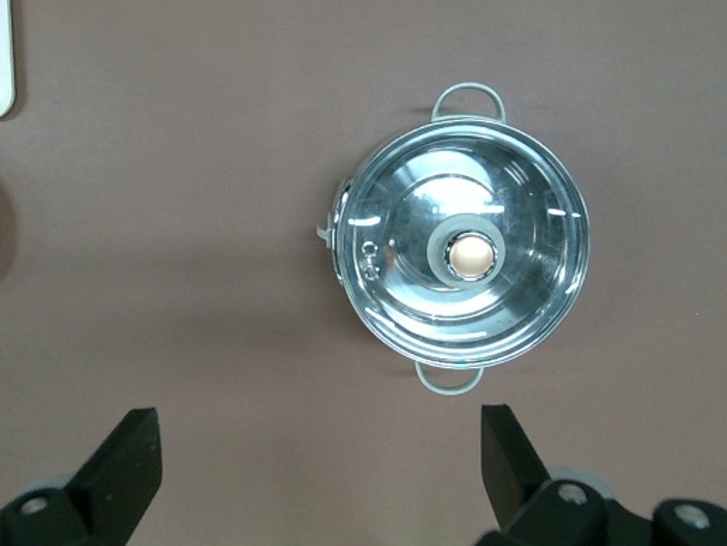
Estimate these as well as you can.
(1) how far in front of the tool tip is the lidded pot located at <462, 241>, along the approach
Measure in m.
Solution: 0.308
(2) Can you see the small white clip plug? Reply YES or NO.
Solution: NO.
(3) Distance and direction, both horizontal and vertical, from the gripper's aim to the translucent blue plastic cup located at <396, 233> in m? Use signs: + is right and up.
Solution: Translucent blue plastic cup not found.
